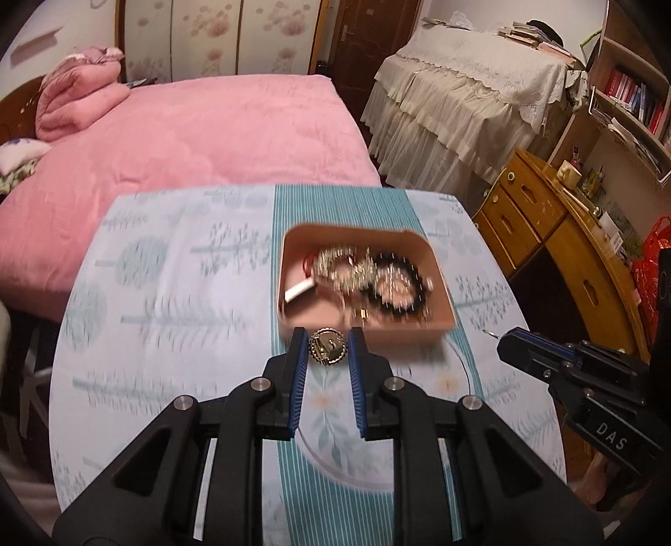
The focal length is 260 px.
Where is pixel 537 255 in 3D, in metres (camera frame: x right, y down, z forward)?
(0.738, -0.030, 0.692)

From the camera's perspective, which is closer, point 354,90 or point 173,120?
point 173,120

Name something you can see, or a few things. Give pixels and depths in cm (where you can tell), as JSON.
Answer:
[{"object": "pink open box", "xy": [436, 269], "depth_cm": 28.2}, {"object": "pink bed", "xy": [188, 139], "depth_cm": 72.0}, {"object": "black beaded bracelet", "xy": [399, 289]}, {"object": "round gold brooch", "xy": [328, 347], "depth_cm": 12.7}]

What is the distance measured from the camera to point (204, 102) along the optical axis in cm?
96.9

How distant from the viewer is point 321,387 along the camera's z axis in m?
0.226

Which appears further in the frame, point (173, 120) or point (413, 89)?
point (413, 89)

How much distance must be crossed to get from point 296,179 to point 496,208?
0.814 m

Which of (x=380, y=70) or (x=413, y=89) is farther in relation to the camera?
(x=380, y=70)

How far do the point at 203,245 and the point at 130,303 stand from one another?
122 mm

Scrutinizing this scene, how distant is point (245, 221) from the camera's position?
34.1 cm

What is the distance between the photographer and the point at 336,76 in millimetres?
2482

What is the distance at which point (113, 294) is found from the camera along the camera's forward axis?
9.27 inches

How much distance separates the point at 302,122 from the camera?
2.839ft

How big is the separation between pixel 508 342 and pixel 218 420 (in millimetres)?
153

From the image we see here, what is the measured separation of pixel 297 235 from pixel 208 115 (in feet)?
3.082

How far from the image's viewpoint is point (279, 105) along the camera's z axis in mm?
986

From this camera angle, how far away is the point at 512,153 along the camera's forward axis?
83.2 cm

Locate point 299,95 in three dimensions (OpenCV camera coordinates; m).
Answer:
(-0.152, -0.873, 1.121)
